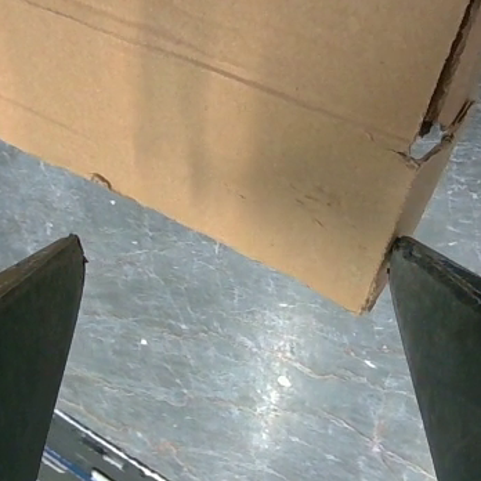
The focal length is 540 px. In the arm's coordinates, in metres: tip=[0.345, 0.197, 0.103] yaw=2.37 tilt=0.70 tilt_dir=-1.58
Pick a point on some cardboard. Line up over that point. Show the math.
Cardboard: pixel (227, 36)
Spot straight below the gripper: (261, 227)
Error right in the picture ≈ -0.008 m
Error up in the picture ≈ 0.056 m
Picture right, in the arm's axes = (cos(yaw), sin(yaw)) = (cos(2.37), sin(2.37)) = (-0.717, 0.697)
Picture up, in the arm's axes = (-sin(yaw), cos(yaw)) = (-0.697, -0.717)
Move = error right · picture right + error up · picture up = -0.008 · (-0.717, 0.697) + 0.056 · (-0.697, -0.717) = (-0.033, -0.046) m
New position = tip + move = (0.345, 0.197) + (-0.033, -0.046) = (0.312, 0.151) m
Distance to move = √((-0.033)² + (-0.046)²) = 0.057 m
Lined up to begin with (within 0.02 m)? 0.057 ≥ 0.02, so no
